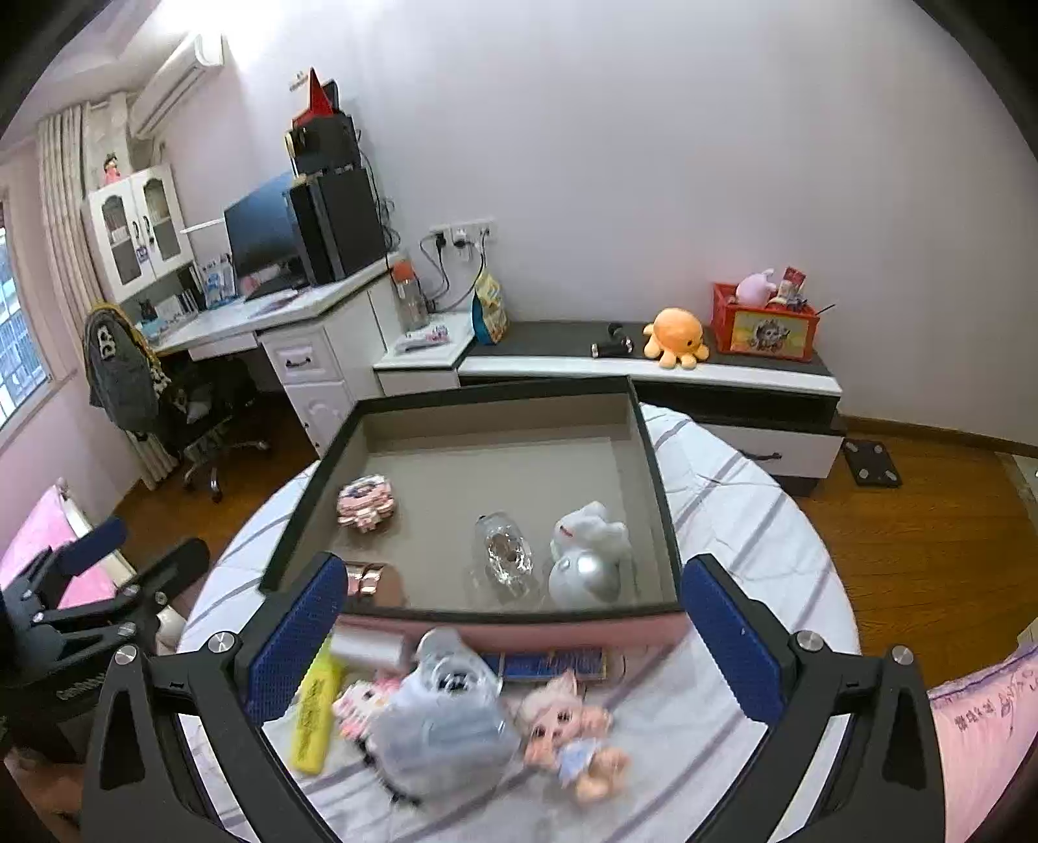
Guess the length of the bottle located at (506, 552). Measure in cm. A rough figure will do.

6 cm

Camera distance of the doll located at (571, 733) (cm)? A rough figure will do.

16 cm

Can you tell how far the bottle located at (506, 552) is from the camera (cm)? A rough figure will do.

27 cm

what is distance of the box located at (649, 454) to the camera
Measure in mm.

286 mm

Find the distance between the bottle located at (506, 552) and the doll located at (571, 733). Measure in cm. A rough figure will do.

13 cm

